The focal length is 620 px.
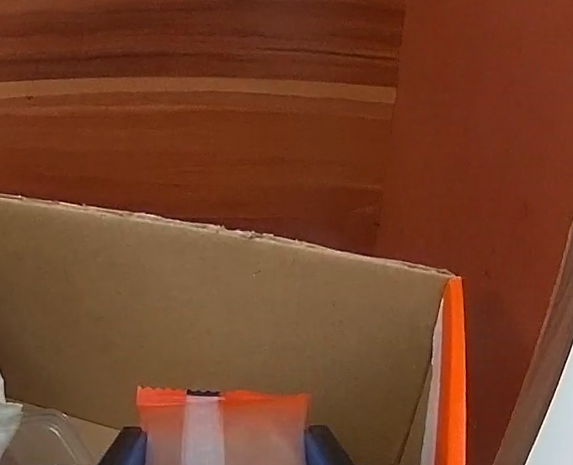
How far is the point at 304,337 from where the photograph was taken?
0.22 metres

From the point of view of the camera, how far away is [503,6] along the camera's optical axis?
0.20 m

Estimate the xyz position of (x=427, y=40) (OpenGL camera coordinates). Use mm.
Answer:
(66, 89, -274)

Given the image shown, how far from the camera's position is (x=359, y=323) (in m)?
0.21

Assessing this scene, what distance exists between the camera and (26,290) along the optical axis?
0.788 feet

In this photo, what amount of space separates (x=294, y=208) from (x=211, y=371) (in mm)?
131

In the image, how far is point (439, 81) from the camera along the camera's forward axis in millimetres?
265

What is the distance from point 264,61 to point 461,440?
0.730 feet

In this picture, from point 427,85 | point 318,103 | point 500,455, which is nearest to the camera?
point 500,455

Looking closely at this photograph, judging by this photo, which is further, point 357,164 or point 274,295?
point 357,164

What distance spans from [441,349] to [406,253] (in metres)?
0.13

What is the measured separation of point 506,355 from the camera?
7.91 inches

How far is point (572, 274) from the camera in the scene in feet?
0.57

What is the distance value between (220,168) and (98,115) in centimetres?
7.0

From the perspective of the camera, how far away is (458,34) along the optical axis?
0.790ft

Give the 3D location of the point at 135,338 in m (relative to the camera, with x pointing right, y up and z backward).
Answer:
(-0.059, -0.041, -0.236)

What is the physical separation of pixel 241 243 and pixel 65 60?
6.00 inches

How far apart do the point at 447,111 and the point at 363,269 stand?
0.09 metres

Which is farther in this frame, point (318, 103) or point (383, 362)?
point (318, 103)

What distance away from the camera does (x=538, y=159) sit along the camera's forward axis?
18.5cm

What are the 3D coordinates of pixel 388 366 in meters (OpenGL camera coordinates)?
(0.037, -0.047, -0.216)

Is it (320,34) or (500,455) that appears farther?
(320,34)

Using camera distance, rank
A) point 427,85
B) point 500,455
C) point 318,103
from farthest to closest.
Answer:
point 318,103 → point 427,85 → point 500,455
